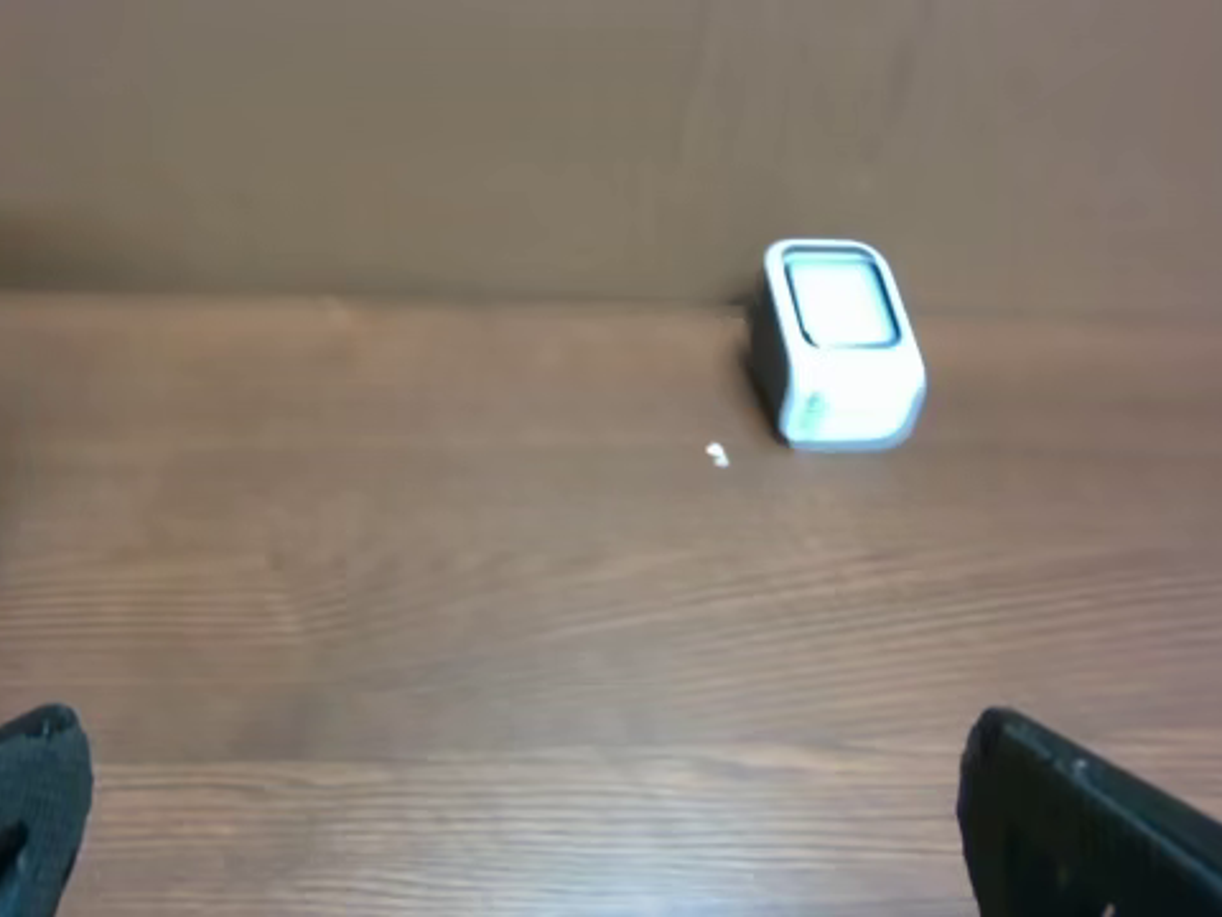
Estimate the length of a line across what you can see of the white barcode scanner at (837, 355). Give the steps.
True span ≈ 14.0 cm
Endpoints: (837, 240), (837, 449)
Span in pixels = 449 - 240 = 209 px
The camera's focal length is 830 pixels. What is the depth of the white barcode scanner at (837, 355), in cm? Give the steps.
Depth = focal length × true span / span in pixels = 830 × 14.0 / 209 = 55.6 cm
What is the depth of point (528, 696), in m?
0.41
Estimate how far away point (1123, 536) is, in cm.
51.5
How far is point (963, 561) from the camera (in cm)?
49.0
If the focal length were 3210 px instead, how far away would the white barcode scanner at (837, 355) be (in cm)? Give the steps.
Depth = focal length × true span / span in pixels = 3210 × 14.0 / 209 = 215.0 cm
